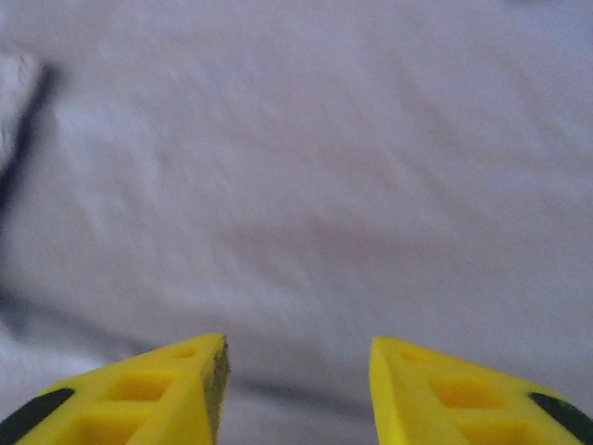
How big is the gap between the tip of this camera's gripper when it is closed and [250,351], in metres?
0.058

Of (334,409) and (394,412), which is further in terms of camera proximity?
(334,409)

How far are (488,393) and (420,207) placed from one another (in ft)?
0.273

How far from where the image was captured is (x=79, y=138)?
0.150m

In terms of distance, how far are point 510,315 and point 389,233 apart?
56 mm

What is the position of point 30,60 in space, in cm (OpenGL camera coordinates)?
(-11.1, 6.8, -15.1)

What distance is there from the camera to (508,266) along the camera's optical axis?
0.454 ft

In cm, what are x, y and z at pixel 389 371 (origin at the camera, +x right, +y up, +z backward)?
(2.1, -3.3, -8.0)

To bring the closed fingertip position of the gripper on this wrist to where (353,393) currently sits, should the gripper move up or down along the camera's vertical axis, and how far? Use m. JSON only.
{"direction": "down", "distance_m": 0.034}

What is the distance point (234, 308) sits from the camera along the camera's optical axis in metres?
0.146

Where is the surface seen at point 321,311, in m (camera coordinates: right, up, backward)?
(0.011, -0.035, -0.144)

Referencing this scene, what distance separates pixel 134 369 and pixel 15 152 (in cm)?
13.1

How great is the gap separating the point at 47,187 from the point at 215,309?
0.087m

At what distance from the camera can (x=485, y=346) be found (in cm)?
14.0

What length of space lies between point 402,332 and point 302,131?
0.289ft

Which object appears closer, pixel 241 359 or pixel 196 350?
pixel 196 350

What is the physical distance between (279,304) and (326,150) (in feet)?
0.209

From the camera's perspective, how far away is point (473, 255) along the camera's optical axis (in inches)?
5.49

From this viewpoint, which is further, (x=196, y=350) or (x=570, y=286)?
(x=570, y=286)

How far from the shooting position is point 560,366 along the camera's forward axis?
0.138 metres

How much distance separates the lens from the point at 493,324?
139 millimetres

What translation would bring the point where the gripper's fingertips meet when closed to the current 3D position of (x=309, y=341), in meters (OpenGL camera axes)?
(0.005, -0.014, -0.050)

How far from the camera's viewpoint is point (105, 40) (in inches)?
5.84

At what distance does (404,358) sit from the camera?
78 millimetres

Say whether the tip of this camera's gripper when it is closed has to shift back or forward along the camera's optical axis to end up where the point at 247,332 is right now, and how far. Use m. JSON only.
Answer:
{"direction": "forward", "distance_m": 0.052}
